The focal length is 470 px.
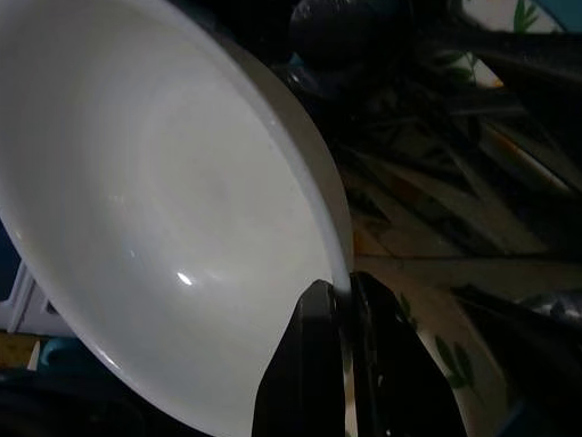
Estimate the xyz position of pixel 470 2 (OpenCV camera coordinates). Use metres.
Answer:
(0.061, -0.073, 0.156)

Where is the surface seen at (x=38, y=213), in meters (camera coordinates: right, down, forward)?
(-0.088, -0.002, 0.164)

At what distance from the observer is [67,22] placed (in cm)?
11.2

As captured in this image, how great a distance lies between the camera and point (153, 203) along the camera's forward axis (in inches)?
6.65

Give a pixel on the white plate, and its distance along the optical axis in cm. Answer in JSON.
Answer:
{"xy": [157, 208], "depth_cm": 16.9}

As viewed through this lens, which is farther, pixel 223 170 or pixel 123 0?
pixel 223 170

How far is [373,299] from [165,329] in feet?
0.36

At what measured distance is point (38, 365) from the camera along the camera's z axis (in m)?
0.40

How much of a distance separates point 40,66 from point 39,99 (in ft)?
0.04

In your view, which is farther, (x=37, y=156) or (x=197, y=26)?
(x=37, y=156)

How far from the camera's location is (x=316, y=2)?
20.0 centimetres

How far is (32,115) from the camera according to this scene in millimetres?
143

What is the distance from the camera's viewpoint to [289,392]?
0.236 feet

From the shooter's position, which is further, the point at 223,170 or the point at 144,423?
the point at 144,423

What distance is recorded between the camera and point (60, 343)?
0.40 meters

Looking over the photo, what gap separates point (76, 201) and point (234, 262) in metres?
0.06

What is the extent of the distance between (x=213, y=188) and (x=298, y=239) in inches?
1.42

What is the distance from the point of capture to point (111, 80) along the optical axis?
136 millimetres

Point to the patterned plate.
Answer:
(441, 334)
